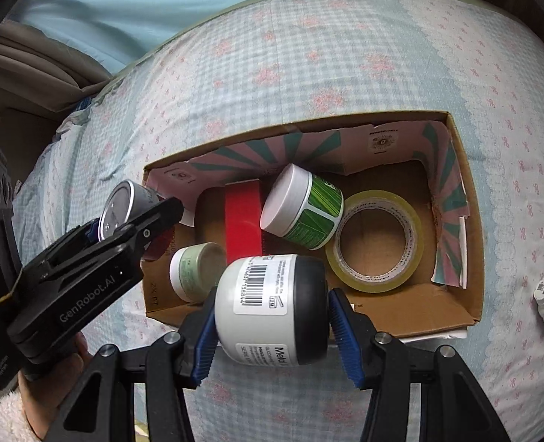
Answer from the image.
**Distance between pixel 359,73 and pixel 304,95 please
I need it in cm. No need to be exact.**
about 9 cm

**Which is closest to the camera between pixel 287,272 and pixel 304,95?**
pixel 287,272

**How far do you reckon pixel 261,325 is from pixel 101,290 (cm)? No need to be exact.**
about 7 cm

